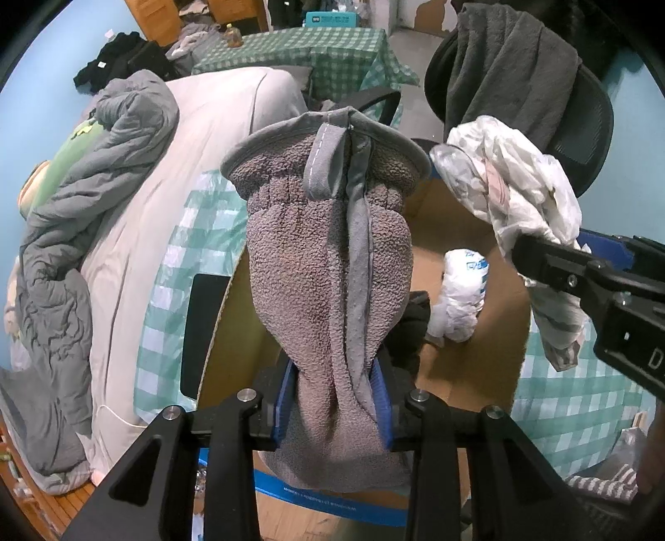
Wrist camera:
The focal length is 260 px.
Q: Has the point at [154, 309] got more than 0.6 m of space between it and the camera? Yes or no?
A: No
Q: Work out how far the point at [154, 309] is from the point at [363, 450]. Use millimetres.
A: 325 mm
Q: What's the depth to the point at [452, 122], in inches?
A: 18.8 in
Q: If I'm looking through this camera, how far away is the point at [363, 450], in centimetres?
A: 8.7 cm
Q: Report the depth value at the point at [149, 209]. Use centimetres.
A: 63.7 cm
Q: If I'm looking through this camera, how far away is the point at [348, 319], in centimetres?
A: 9.4 cm
